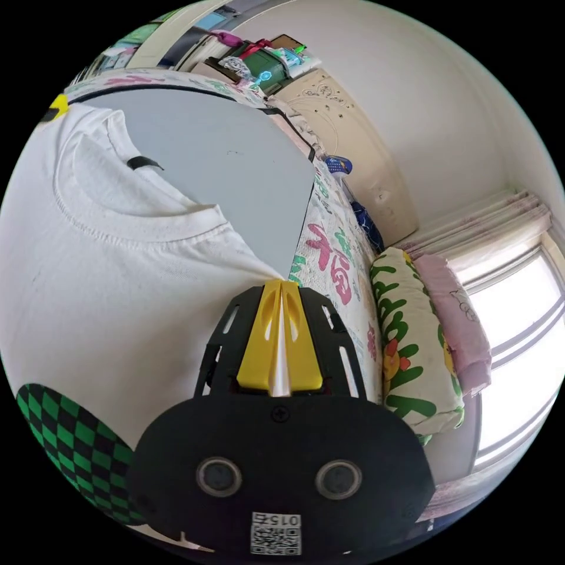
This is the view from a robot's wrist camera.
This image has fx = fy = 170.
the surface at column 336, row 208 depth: 942 mm.
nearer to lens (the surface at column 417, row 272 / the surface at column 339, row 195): The surface at column 417, row 272.
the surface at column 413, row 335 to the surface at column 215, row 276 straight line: 863 mm.
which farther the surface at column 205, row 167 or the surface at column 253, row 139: The surface at column 253, row 139.
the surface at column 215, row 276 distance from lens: 171 mm.
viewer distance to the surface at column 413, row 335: 623 mm.
